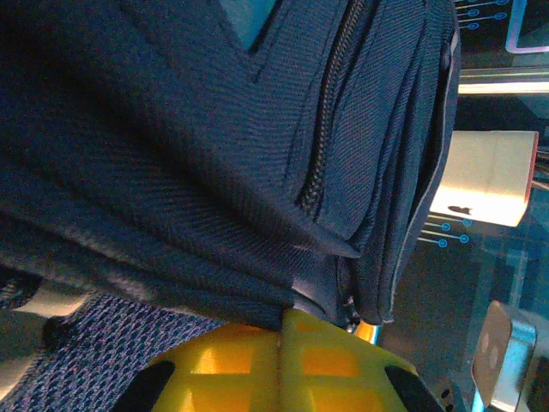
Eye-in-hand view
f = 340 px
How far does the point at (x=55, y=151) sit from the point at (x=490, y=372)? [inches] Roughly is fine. 8
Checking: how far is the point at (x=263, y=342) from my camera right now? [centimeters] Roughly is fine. 7
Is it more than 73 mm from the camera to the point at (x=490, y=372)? Yes
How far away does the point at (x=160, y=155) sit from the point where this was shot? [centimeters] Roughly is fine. 7
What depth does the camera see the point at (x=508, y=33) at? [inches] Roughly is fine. 23
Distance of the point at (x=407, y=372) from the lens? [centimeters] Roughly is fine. 6
